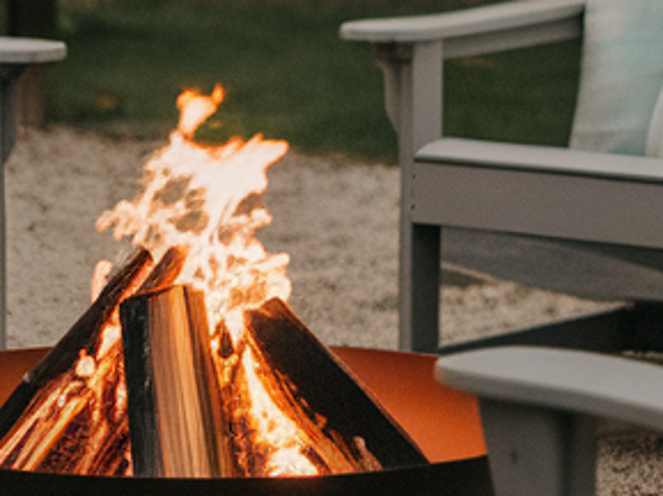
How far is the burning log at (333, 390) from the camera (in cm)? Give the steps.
Endpoints: (247, 311), (395, 469)
Physical size: about 26.1 cm
Size in the image = sqrt((395 - 247)^2 + (469 - 311)^2) = 216 px
Focal length: about 2890 px
Distance from the camera = focal length * physical size / size in the image = 2890 * 26.1 / 216 = 349.2 cm
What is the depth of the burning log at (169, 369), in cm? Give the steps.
Endpoints: (175, 284), (192, 478)
Physical size: about 23.0 cm
Size in the image = sqrt((192 - 175)^2 + (478 - 284)^2) = 195 px
Distance from the camera = focal length * physical size / size in the image = 2890 * 23.0 / 195 = 340.9 cm
